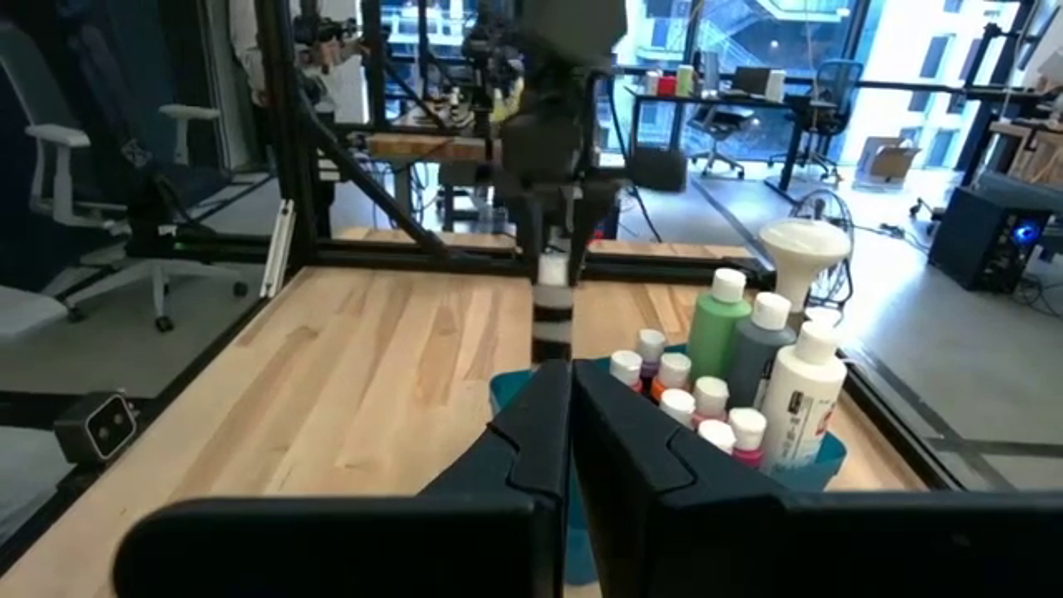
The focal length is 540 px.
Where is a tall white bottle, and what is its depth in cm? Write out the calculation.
Pixel: (806, 381)
Endpoints: (777, 468), (825, 324)
Size in pixels = √((825 - 777)² + (468 - 324)²) = 152 px
Physical size ≈ 11.5 cm
Depth = focal length × physical size / size in pixels = 540 × 11.5 / 152 = 40.9 cm
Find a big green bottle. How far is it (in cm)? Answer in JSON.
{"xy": [721, 308], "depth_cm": 47.9}
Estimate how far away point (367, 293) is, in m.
0.776
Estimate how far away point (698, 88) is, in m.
3.943
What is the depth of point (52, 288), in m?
2.300
